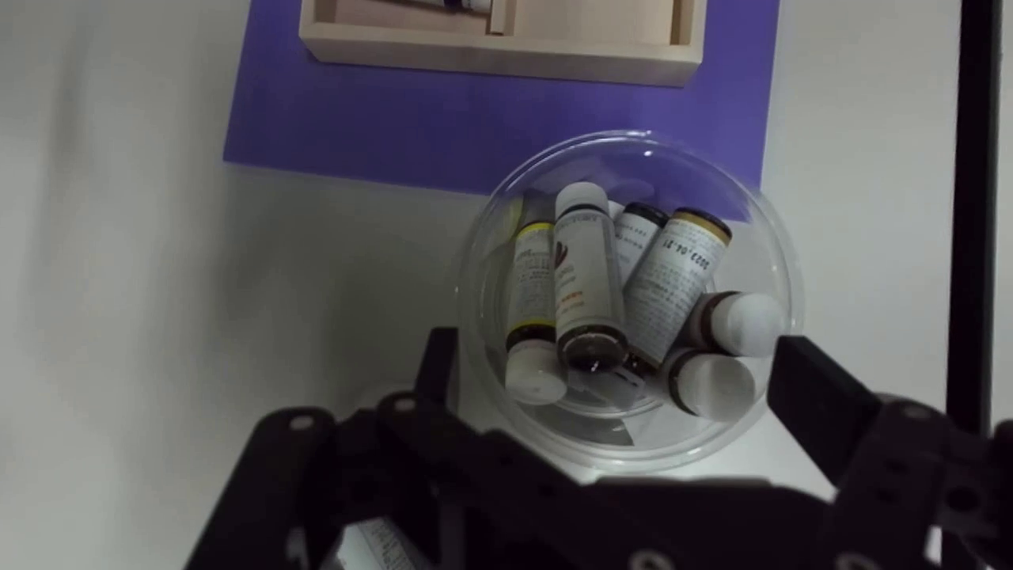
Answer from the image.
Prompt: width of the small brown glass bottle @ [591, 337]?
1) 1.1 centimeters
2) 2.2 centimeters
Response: 2

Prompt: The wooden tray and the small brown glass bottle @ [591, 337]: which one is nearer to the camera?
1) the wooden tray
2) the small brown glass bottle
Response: 2

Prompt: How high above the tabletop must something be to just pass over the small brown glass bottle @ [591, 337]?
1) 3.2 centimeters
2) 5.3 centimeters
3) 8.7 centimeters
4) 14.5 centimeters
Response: 3

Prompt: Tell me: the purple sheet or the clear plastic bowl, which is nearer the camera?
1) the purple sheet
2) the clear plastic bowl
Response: 2

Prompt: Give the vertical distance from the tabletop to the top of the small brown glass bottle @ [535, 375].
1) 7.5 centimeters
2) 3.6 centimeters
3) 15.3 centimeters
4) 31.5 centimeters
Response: 1

